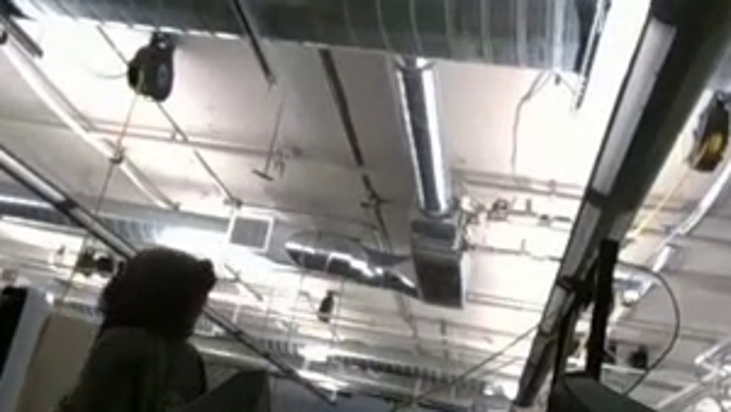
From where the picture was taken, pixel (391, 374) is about 5.8 m away.
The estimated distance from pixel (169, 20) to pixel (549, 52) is 1.5 m.
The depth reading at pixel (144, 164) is 5.8 m.
